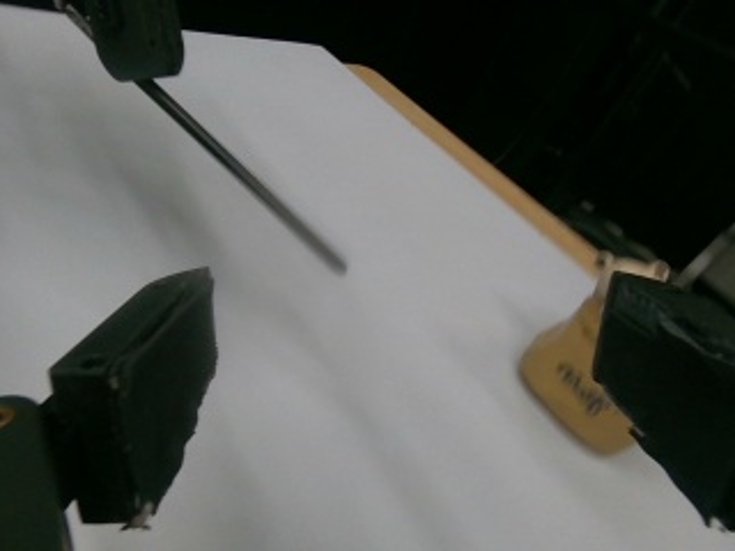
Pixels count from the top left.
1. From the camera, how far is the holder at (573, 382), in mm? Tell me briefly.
From the viewpoint of this photo, the holder at (573, 382) is 286 millimetres away.
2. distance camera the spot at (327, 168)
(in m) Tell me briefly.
From the viewpoint of this photo, the spot at (327, 168) is 0.432 metres away.
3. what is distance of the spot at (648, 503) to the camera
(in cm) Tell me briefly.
The distance between the lens and the spot at (648, 503) is 28.3 centimetres.
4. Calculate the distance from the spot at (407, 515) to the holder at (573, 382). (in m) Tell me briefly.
Straight-line distance, the spot at (407, 515) to the holder at (573, 382): 0.125 metres.
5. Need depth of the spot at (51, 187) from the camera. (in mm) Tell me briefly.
In camera coordinates, the spot at (51, 187) has a depth of 297 millimetres.
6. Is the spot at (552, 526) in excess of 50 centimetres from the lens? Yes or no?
No.
